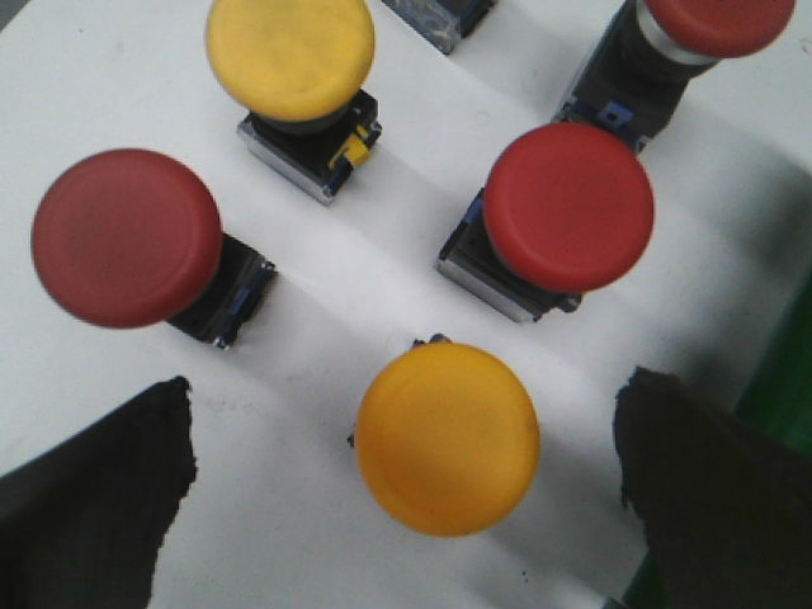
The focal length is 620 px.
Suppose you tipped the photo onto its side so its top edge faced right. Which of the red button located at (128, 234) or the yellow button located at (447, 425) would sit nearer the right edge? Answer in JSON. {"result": "the red button"}
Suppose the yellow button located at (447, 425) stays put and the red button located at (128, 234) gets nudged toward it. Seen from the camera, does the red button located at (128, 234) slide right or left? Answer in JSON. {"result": "right"}
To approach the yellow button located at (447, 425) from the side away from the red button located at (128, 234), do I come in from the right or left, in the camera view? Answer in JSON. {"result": "right"}
